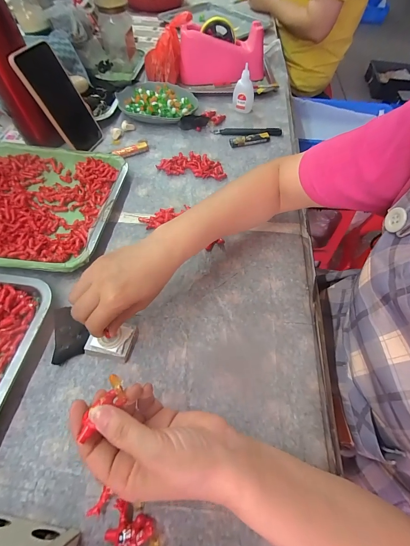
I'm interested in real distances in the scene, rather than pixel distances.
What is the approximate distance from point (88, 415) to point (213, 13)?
48.02 inches

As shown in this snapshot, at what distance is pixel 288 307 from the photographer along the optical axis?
0.350 m

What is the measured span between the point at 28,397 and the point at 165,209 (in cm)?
29.7

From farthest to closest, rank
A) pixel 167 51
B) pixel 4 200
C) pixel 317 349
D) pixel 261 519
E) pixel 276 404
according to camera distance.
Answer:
pixel 167 51 > pixel 4 200 > pixel 317 349 > pixel 276 404 > pixel 261 519

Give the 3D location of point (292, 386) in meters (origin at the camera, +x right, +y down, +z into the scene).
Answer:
(0.099, 0.125, 0.304)

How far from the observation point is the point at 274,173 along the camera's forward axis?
0.342 meters

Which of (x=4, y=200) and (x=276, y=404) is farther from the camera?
(x=4, y=200)

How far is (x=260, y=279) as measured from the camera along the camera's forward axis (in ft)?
1.209

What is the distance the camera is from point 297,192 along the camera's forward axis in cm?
34.0

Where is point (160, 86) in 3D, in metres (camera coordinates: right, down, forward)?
(-0.094, -0.402, 0.542)

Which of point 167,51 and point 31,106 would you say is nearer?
point 31,106

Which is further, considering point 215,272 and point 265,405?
point 215,272

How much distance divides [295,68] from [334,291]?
92.7cm

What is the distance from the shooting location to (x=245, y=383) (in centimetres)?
30.8

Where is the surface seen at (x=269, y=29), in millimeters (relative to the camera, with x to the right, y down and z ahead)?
(198, -745, 750)

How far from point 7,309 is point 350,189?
1.376 ft

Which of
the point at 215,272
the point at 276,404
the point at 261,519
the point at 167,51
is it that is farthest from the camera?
the point at 167,51

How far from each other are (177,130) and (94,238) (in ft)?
0.993

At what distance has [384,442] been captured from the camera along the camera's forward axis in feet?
1.067

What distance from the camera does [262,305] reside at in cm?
35.2

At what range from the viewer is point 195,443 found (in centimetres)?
20.1

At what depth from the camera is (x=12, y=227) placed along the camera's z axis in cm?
39.5

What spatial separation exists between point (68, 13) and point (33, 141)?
28.4 cm
